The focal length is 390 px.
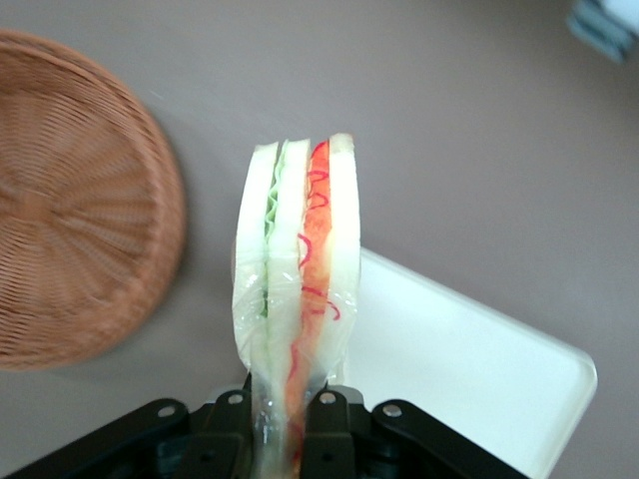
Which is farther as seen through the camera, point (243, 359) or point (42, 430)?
point (42, 430)

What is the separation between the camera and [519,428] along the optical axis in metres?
0.458

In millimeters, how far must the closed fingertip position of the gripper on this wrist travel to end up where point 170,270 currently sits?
229

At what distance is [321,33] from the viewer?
39.1 centimetres

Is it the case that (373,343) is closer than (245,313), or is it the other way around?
(245,313)

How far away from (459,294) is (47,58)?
0.450 metres

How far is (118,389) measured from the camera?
1.348 ft

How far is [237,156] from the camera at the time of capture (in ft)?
1.299

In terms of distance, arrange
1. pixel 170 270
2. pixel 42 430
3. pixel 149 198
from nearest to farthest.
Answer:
pixel 170 270 < pixel 149 198 < pixel 42 430

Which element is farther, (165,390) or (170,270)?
(165,390)

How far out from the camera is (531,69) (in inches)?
16.31

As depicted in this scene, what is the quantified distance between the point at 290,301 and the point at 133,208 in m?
0.302

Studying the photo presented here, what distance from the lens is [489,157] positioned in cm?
42.1

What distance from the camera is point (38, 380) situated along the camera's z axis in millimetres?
402

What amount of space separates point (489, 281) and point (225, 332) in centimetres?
29.9

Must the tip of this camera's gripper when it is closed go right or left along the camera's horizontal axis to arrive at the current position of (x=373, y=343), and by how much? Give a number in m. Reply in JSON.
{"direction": "right", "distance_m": 0.069}

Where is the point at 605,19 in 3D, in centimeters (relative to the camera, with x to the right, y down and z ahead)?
(29.9, -23.8, 40.8)

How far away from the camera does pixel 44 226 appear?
37.4 cm

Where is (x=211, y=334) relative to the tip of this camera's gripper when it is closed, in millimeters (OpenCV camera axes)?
(-107, 44, 250)

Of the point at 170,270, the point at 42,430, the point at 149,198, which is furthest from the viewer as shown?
the point at 42,430

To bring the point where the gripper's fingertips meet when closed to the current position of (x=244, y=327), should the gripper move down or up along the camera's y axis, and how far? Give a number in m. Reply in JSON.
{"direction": "up", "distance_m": 0.022}

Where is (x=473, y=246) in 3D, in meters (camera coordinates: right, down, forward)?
(0.169, 0.002, 0.431)

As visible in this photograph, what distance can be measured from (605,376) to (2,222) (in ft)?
2.224

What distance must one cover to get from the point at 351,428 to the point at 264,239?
75mm

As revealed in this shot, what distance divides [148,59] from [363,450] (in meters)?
0.405

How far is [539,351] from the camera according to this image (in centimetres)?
45.0

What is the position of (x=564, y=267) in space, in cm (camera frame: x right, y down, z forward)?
(27.9, 2.7, 44.3)
